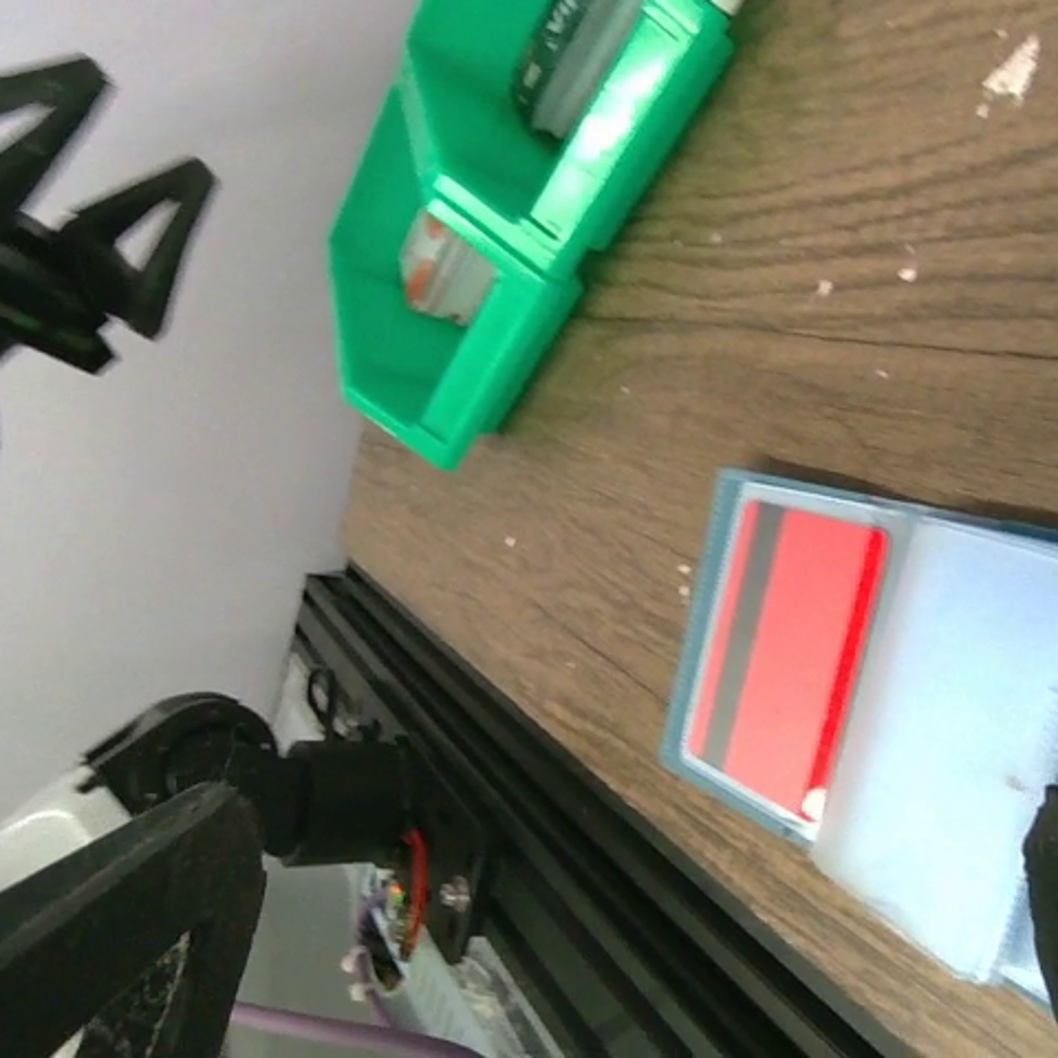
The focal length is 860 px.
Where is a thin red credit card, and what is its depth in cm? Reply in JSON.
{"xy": [787, 649], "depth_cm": 25.6}
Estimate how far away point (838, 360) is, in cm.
27.2
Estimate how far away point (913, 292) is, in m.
0.252
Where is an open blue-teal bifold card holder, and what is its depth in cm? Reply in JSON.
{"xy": [966, 730], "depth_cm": 19.7}
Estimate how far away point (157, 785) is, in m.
0.376
